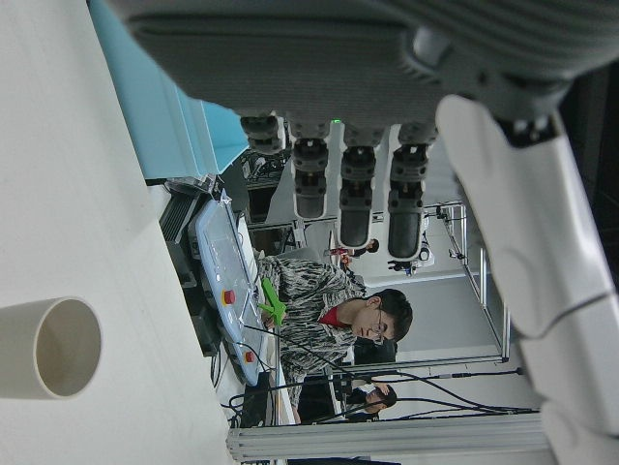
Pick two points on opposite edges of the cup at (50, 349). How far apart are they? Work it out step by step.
Actual size ≈ 7.1 cm
Opposite edges: (50, 299), (50, 398)
Size in pixels = 398 - 299 = 99 px
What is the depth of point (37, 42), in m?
0.495
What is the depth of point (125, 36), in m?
0.618
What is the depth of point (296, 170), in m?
0.210
